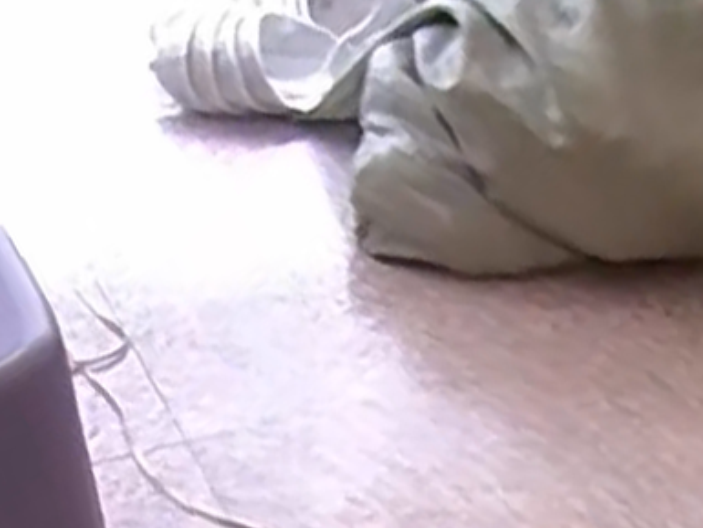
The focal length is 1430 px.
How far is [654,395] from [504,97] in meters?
0.371

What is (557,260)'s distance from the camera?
1724mm

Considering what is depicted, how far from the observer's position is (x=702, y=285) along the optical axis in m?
1.743

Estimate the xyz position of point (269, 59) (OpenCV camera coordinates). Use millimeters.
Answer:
(-123, -303, 2132)

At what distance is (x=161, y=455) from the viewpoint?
4.515ft

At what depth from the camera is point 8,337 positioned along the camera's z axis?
98.6 cm

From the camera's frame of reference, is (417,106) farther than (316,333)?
Yes

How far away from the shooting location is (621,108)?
1.663 meters

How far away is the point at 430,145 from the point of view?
5.757 ft

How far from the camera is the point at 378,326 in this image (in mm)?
1611

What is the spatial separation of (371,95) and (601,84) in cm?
31.0

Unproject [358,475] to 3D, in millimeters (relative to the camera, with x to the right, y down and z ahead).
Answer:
(7, 204, 1369)

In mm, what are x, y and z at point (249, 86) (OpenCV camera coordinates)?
(-150, -257, 2088)

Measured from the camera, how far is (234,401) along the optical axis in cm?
148.6

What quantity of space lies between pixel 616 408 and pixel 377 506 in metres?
0.326

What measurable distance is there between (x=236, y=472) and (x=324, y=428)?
0.377 ft

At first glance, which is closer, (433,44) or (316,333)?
(316,333)

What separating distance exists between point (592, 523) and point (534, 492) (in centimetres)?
7.0

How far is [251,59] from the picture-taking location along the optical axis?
2109 mm

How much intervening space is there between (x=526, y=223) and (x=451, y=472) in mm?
412
